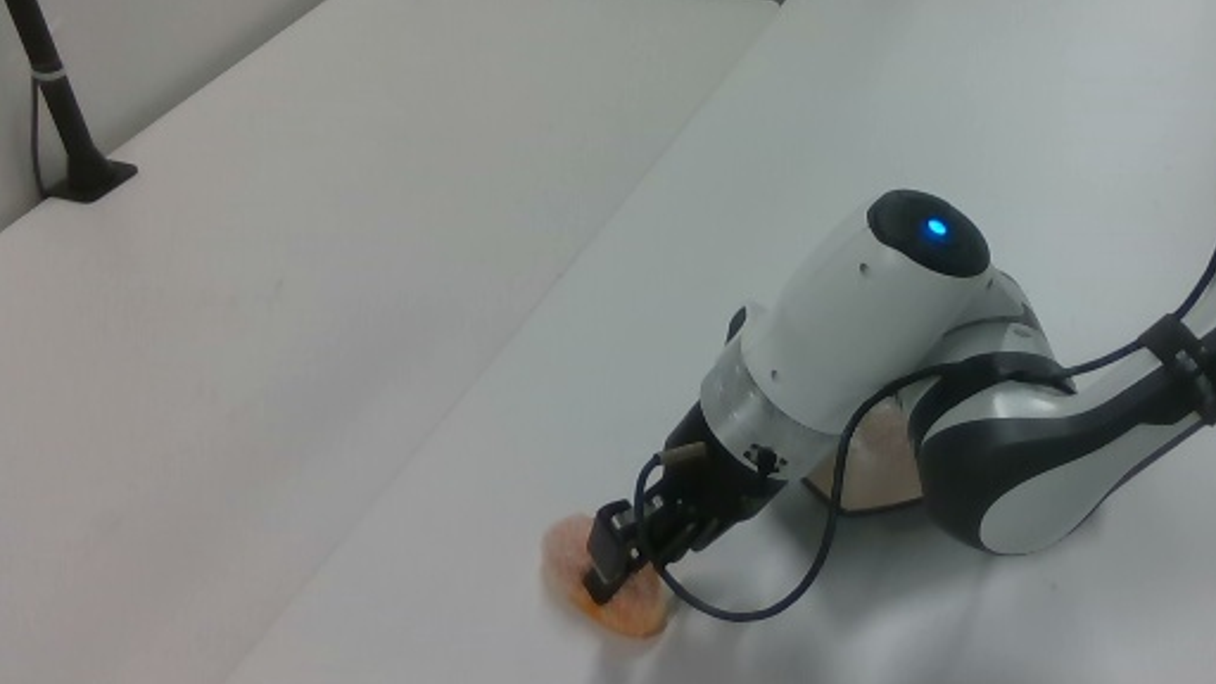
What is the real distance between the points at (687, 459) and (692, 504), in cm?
2.8
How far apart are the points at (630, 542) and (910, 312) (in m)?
0.238
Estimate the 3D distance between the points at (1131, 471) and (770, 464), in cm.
20.0
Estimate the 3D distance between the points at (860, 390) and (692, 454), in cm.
12.1
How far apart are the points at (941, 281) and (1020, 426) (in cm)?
8.9
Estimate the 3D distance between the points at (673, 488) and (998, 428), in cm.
21.0
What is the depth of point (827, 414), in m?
0.812
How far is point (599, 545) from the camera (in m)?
0.888
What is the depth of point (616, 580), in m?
0.924
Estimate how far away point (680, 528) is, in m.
0.898
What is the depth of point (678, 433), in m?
0.880
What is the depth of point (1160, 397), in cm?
75.4
